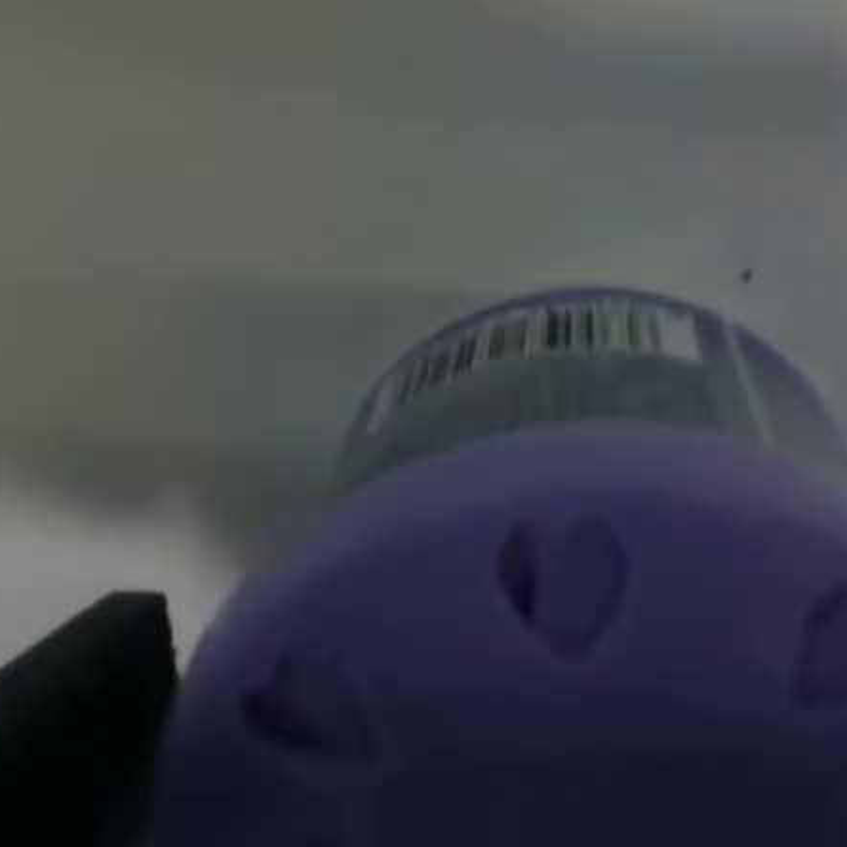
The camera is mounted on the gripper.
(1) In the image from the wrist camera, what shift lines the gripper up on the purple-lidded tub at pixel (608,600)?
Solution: Left: 0.2 centimetres, up: 2.7 centimetres
